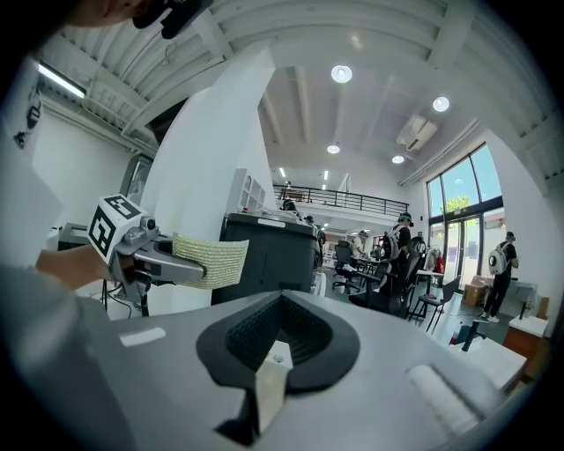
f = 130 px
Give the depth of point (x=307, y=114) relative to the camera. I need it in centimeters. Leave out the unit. 397.5
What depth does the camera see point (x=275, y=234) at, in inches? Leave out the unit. 25.3
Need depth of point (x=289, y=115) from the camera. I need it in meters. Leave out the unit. 4.265
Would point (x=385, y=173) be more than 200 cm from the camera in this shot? yep
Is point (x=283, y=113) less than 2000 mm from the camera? nope
